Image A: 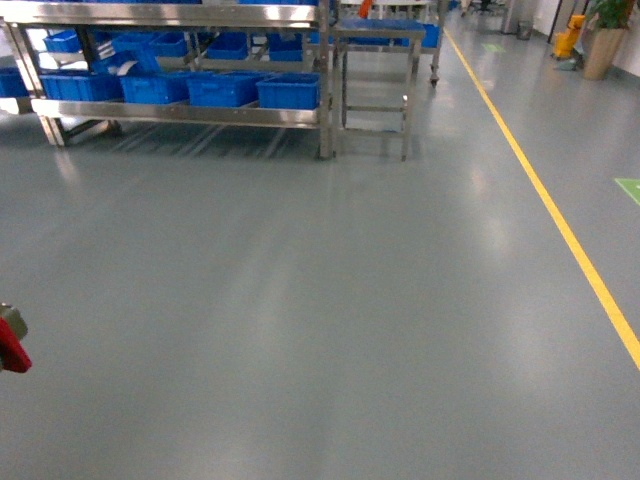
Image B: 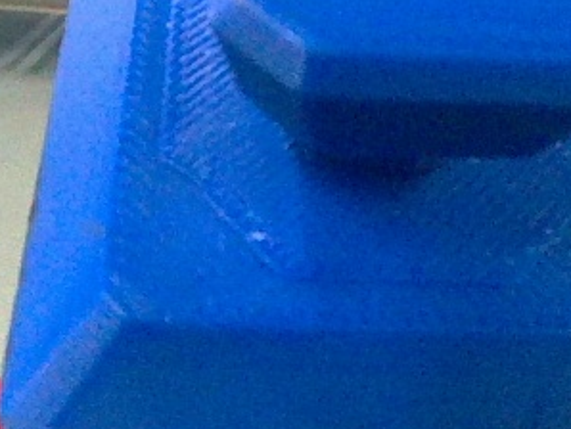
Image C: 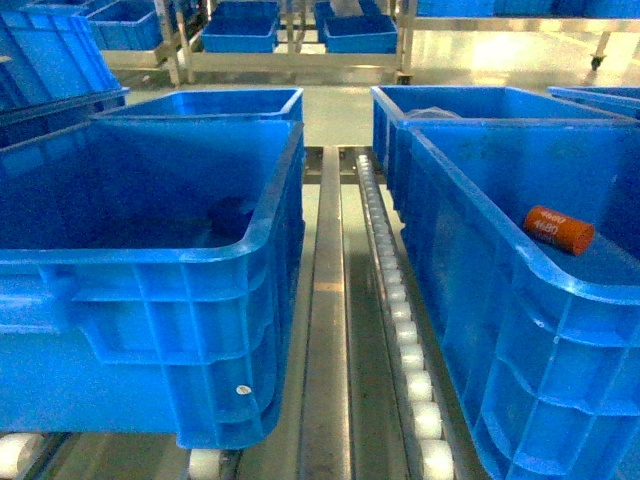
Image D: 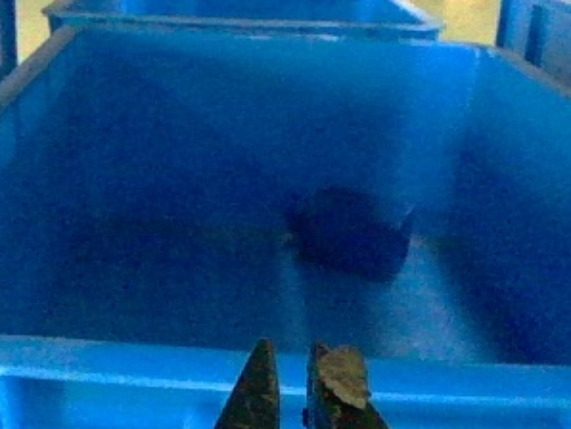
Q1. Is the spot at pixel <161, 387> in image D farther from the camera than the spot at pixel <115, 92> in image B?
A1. Yes.

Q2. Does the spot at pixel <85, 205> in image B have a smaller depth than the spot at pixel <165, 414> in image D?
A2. Yes.

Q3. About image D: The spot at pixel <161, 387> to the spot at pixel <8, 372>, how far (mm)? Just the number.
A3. 35

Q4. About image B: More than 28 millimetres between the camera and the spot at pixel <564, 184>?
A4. Yes.

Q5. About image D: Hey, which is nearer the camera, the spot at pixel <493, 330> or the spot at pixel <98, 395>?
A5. spot at pixel <98, 395>

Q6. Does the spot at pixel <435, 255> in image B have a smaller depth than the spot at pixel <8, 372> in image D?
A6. Yes.

